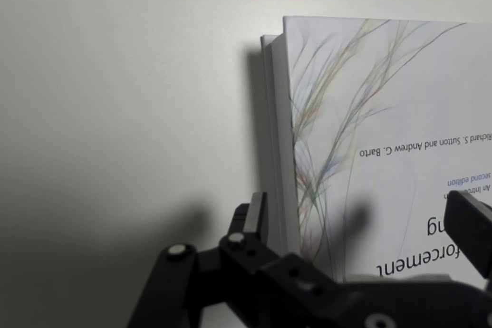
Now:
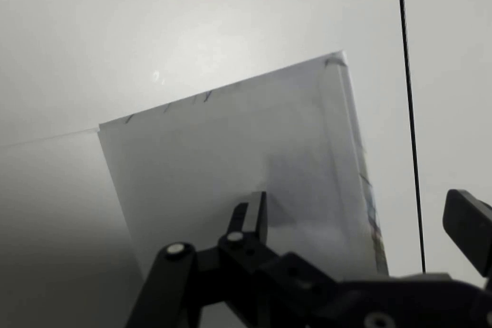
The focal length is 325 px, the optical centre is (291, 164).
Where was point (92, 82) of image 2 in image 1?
out of view
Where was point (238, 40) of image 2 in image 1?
out of view
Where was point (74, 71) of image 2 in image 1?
out of view
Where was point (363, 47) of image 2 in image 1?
out of view
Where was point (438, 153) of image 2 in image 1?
out of view
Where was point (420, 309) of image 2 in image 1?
on the gripper
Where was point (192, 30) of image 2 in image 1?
out of view
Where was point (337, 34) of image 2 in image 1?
out of view
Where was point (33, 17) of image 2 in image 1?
out of view
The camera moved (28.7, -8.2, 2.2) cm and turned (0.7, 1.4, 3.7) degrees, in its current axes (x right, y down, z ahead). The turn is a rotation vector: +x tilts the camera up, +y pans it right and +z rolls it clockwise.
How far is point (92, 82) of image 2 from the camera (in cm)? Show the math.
Match in image 1: out of view, so can't triangulate
Estimated depth ≈ 24.4 cm
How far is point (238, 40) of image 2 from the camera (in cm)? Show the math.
Match in image 1: out of view, so can't triangulate
Estimated depth ≈ 28.5 cm
